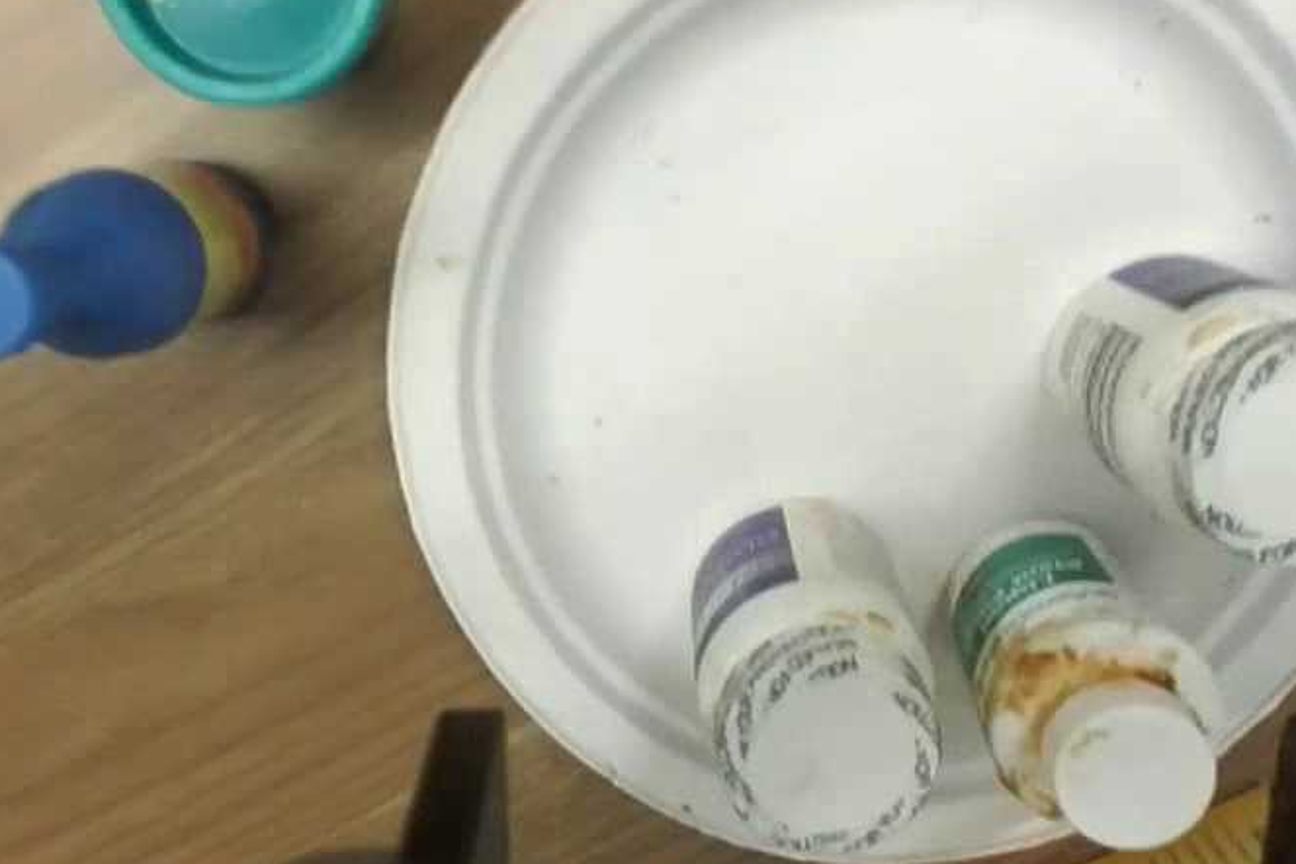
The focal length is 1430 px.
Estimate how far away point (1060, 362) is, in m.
0.305
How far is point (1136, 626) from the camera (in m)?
0.257
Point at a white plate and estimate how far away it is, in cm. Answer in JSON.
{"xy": [892, 83], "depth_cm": 29.5}
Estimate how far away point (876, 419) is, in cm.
31.9
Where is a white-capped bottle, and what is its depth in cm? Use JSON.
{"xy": [1099, 704], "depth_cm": 24.7}
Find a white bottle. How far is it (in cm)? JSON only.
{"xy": [1255, 411], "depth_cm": 23.4}
